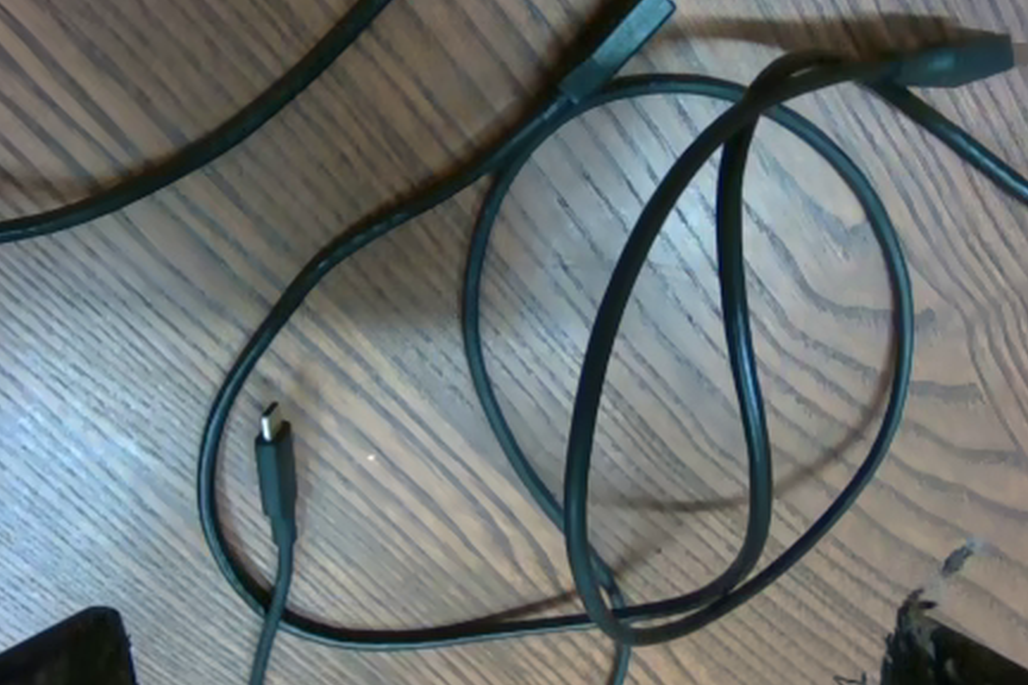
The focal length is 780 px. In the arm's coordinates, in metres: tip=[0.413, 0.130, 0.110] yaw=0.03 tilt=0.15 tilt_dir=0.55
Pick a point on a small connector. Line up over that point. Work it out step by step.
Small connector: at (274, 443)
Where the gripper would land: (453, 342)
Offset right in the image ~ -0.047 m
Offset up in the image ~ -0.024 m
Image right, in the arm's axes = (cos(yaw), sin(yaw)) = (cos(0.03), sin(0.03)) = (1.000, 0.030)
Image up, in the arm's axes = (-sin(yaw), cos(yaw)) = (-0.030, 1.000)
Move = offset right * image right + offset up * image up = -0.047 * (1.000, 0.030) + (-0.024) * (-0.030, 1.000) = (-0.046, -0.025) m
New position = tip + move = (0.413, 0.130) + (-0.046, -0.025) = (0.367, 0.105) m
Length of the move = sqrt((-0.046)**2 + (-0.025)**2) = 0.052 m
Lined up already (within 0.02 m)? 0.052 >= 0.02, so no
